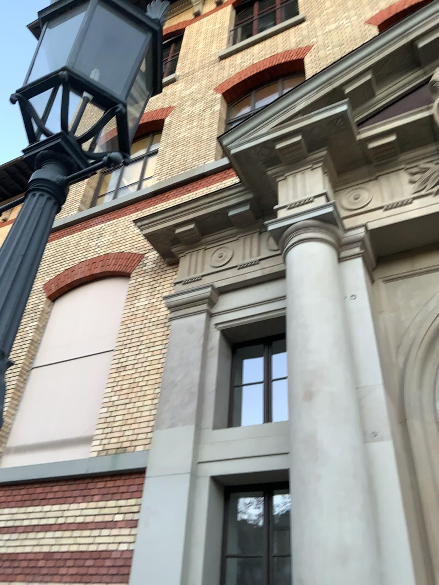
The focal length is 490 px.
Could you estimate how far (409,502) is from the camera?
12.7 feet

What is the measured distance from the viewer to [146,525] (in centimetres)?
459

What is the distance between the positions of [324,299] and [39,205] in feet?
11.0

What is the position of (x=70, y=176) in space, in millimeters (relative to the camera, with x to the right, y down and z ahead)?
(-509, -381, 1679)

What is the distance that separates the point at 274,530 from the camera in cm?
459

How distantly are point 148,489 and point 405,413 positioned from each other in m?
2.53

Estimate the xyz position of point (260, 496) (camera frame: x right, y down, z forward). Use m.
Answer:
(0.41, 2.04, 4.75)

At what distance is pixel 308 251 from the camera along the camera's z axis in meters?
4.89

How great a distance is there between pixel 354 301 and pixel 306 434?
1.51 m

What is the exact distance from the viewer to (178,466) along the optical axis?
4.89 metres

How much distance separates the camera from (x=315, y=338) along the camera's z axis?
4203 millimetres

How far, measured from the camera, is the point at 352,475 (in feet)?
11.5

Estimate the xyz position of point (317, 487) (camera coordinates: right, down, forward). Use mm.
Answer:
(697, 1407, 3428)

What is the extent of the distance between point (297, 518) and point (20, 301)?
9.24 ft

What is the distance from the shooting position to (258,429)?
4.84 metres

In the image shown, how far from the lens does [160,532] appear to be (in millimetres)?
4535
